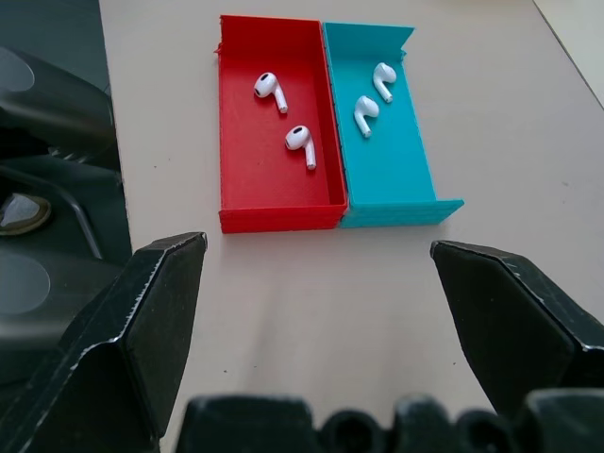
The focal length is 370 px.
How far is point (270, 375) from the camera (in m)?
0.202
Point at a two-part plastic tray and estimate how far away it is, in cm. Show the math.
Location: (324, 63)
Opposite edges: (220, 124), (415, 121)
Size in the image = √((415 - 220)² + (124 - 121)²) = 195 px
Physical size ≈ 14.5 cm
Distance from the camera = focal length · physical size / size in the image = 370 · 14.5 / 195 = 27.5 cm
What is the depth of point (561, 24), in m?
0.358
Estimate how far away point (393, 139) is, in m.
0.271
